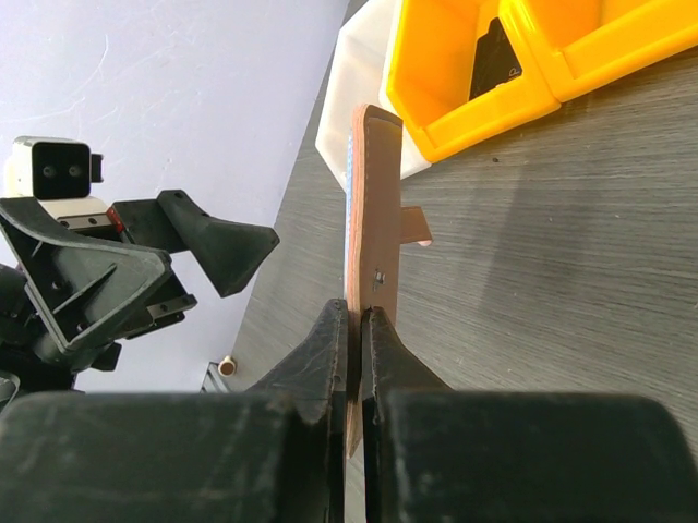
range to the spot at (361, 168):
5 inches
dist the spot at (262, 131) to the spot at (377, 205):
28 inches
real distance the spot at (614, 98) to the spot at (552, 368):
7 inches
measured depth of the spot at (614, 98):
11 inches
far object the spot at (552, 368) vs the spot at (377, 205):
the spot at (552, 368)
